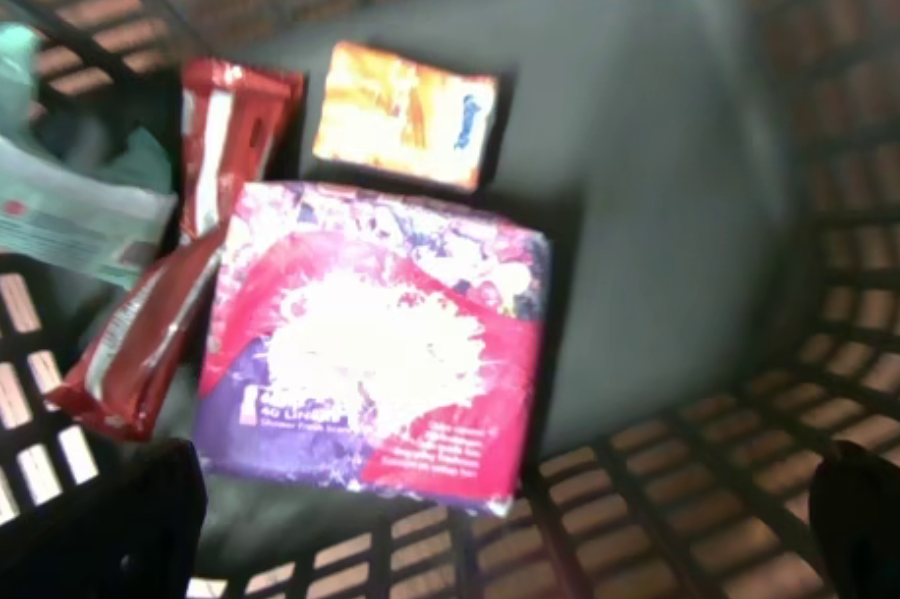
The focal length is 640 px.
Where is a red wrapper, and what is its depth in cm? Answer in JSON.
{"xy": [240, 101], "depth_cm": 28.4}
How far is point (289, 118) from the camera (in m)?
0.299
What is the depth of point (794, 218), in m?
0.330
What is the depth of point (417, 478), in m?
0.256
